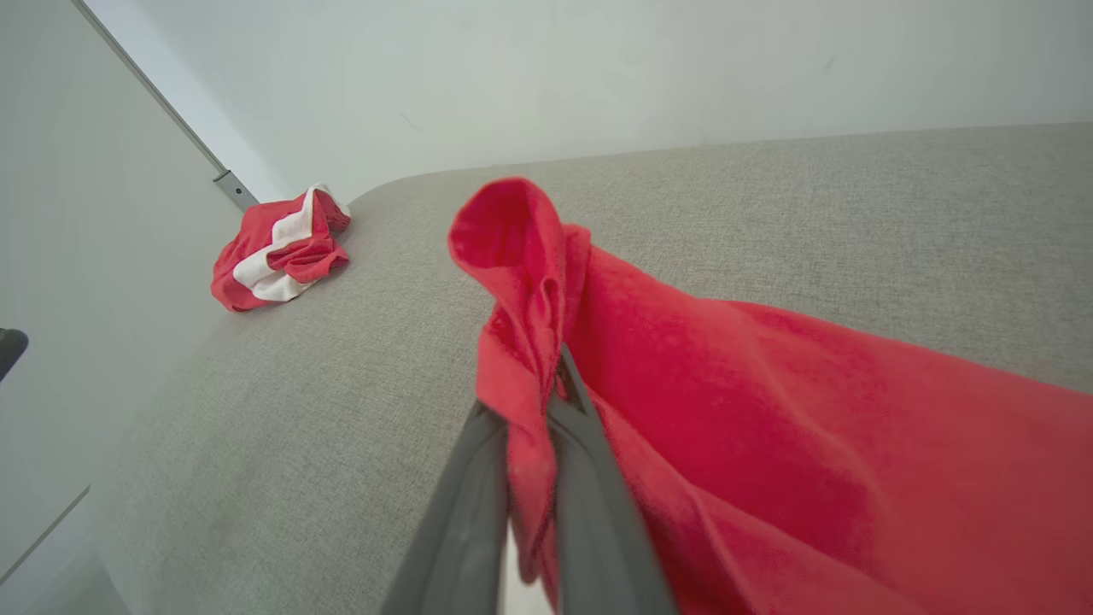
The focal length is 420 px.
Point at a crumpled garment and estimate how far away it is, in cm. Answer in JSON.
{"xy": [273, 253], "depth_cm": 38.2}
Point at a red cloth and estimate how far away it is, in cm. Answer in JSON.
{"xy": [768, 428], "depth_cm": 13.8}
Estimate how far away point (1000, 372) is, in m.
0.139
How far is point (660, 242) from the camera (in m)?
0.254
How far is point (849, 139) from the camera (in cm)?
27.5
